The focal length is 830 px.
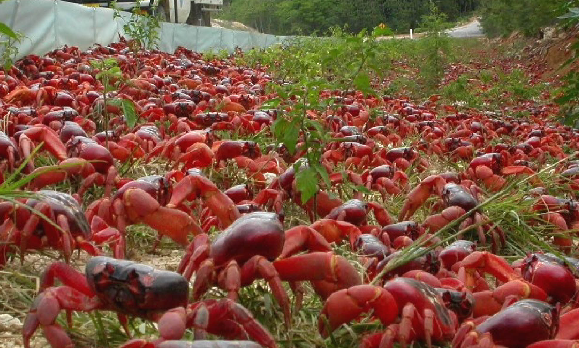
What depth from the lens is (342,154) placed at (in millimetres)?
6953

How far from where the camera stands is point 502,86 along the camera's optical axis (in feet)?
63.4

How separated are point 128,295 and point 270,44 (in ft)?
86.4

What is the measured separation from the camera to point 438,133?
375 inches

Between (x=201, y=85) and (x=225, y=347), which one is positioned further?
(x=201, y=85)

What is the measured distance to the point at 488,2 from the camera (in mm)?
47987

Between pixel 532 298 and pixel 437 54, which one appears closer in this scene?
pixel 532 298

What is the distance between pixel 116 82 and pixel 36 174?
5.37 meters

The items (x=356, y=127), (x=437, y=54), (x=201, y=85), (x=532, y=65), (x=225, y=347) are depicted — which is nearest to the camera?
(x=225, y=347)

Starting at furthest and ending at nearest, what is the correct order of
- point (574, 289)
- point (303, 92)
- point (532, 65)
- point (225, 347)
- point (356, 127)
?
point (532, 65), point (356, 127), point (303, 92), point (574, 289), point (225, 347)

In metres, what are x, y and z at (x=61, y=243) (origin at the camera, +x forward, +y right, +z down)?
(3.23, -0.89, 0.27)

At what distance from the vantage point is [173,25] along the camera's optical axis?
63.4 ft

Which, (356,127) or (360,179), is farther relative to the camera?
(356,127)

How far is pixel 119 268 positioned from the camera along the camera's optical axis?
239cm

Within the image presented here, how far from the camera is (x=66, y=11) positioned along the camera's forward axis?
45.1 ft

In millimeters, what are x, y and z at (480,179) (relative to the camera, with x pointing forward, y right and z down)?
(6680, 1518, 46)

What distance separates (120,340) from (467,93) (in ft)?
51.0

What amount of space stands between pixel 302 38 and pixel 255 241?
22.7 meters

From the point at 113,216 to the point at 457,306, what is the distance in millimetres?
1652

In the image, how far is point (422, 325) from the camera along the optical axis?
269 cm

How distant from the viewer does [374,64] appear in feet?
23.4

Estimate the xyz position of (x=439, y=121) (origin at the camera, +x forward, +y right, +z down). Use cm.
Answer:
(1145, 206, -72)

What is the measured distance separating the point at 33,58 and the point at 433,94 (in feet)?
34.1
